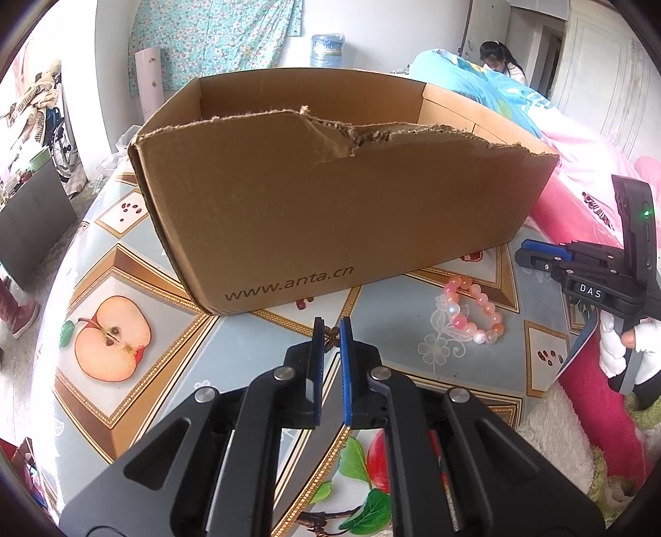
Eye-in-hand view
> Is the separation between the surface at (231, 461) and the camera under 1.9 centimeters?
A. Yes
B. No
B
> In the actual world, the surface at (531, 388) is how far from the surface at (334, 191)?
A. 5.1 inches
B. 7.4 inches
B
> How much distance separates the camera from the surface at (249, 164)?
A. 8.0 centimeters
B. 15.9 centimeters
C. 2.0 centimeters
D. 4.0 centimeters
A
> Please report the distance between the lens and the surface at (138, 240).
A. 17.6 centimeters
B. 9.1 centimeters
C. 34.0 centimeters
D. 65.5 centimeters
A
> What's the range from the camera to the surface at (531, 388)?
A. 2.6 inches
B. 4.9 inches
B
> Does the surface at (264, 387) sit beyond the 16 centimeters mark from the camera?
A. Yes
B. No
B
